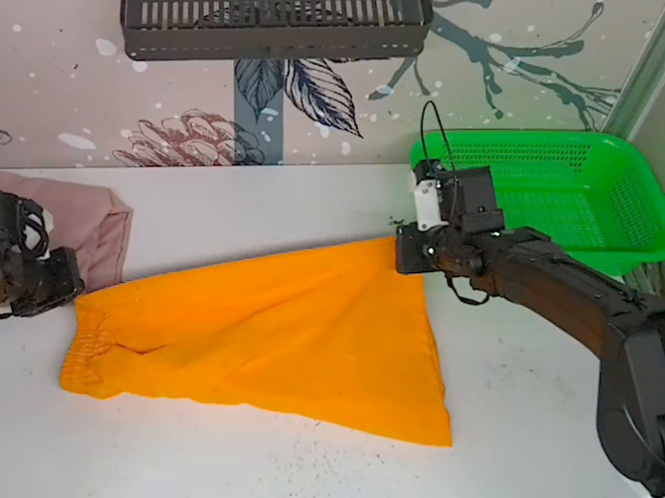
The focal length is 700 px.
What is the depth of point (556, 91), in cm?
115.0
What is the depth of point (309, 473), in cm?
89.0
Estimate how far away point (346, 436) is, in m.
0.920
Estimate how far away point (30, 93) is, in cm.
114.0
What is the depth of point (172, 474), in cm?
88.6
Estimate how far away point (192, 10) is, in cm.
95.0
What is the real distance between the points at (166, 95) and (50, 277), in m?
0.412
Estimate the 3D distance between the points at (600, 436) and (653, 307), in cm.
11.3
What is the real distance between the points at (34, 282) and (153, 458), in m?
0.274
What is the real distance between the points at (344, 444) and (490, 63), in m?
0.643
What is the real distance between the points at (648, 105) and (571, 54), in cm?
16.0
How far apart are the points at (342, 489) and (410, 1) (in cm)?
65.1
